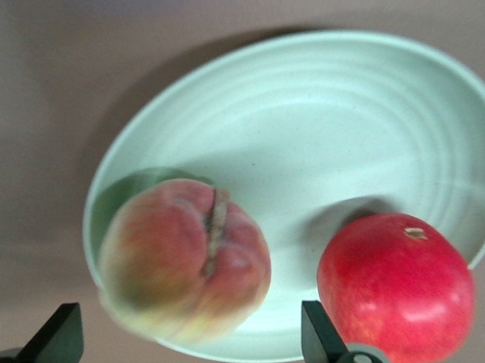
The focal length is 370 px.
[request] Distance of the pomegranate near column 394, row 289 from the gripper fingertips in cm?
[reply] 9.5
